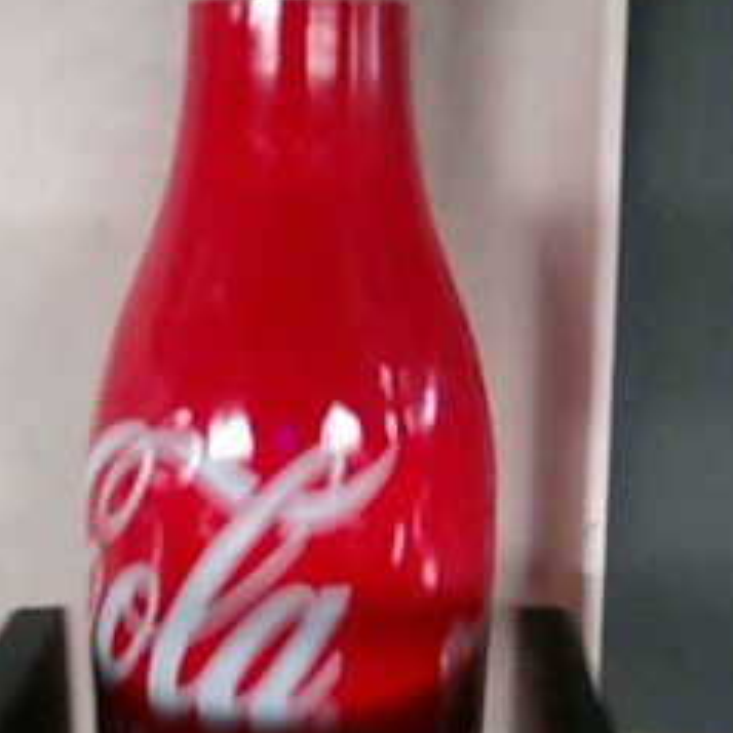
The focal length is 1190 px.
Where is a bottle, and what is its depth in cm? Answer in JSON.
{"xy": [291, 451], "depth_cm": 12.3}
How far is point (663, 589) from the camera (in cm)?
18.7
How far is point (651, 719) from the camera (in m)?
0.189
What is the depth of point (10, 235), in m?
0.178
